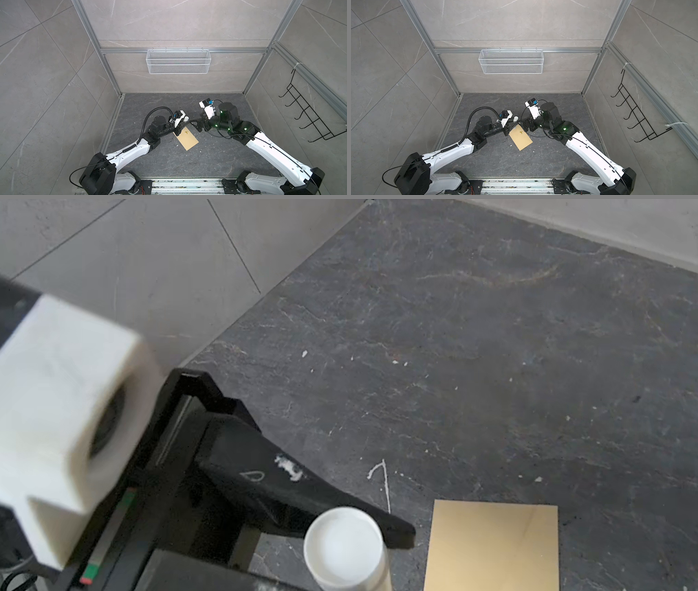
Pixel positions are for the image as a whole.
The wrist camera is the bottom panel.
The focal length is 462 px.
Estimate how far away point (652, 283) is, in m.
0.51
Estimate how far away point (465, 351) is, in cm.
53.2
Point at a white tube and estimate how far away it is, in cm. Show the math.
Position in the image: (345, 550)
Edges: (308, 568), (388, 559)
Apparent span = √((388 − 308)² + (568 − 559)²) = 81 px
Physical span ≈ 2.4 cm
Depth = focal length × physical span ÷ apparent span = 462 × 2.4 ÷ 81 = 13.7 cm
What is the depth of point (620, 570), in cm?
36.6
